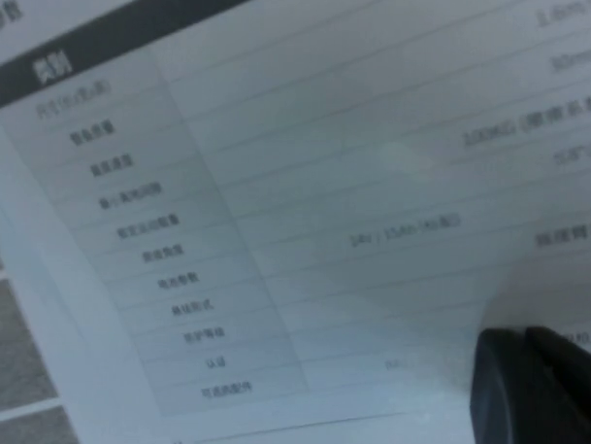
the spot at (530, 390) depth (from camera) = 8.6 centimetres
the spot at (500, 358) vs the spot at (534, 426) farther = the spot at (500, 358)
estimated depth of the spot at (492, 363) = 10.1 centimetres
